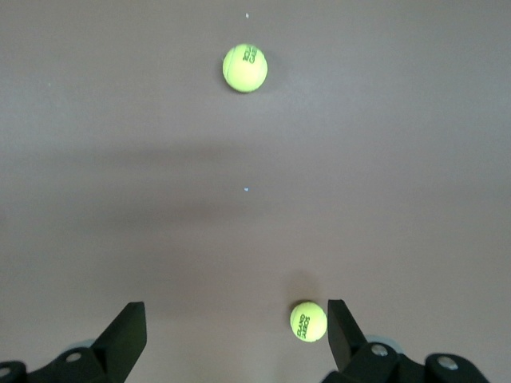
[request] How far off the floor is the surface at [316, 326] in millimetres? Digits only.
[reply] 60
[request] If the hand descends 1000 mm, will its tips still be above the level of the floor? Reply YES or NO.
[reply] NO.
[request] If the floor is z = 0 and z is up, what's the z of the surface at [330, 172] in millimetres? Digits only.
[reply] 0
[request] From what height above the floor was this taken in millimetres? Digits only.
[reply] 539
